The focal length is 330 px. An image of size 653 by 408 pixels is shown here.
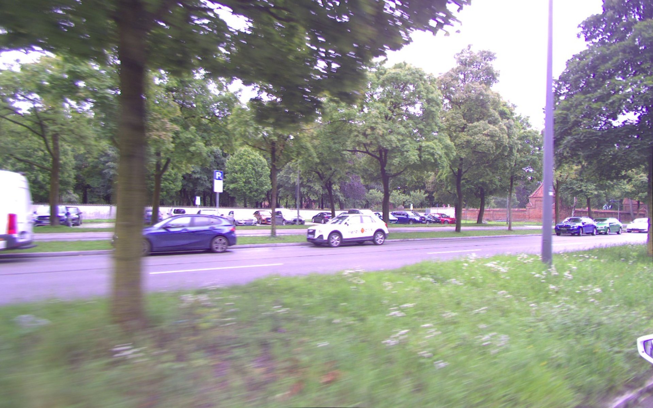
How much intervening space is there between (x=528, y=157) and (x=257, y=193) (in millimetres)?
34075

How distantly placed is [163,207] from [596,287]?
144 feet

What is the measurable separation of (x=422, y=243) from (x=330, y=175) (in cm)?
1250

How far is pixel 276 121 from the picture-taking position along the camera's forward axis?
215 inches

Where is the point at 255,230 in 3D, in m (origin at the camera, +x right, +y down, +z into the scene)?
(-4.73, 1.47, 21.61)

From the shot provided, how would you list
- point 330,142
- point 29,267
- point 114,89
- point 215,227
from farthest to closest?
point 330,142 > point 215,227 > point 29,267 > point 114,89

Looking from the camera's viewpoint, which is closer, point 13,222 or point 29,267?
point 29,267

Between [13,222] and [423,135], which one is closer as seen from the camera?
[13,222]

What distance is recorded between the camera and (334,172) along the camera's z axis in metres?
25.8

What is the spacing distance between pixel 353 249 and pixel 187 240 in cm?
627

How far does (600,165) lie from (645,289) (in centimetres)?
837

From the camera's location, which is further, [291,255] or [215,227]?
[215,227]

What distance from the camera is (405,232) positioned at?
2302 centimetres

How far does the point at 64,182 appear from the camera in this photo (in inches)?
1464

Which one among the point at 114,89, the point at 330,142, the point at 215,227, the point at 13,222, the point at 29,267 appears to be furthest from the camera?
the point at 330,142

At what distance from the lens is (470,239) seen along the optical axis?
63.1 ft

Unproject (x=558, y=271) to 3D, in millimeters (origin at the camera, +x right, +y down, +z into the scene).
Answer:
(4159, 1137, 6068)

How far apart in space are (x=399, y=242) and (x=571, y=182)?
28.7 metres

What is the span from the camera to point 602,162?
11350 mm

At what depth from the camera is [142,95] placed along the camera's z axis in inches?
123

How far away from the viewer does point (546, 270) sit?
608 centimetres

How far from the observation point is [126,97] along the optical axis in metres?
3.02

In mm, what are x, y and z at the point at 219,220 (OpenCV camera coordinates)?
(-4257, 537, 13070)
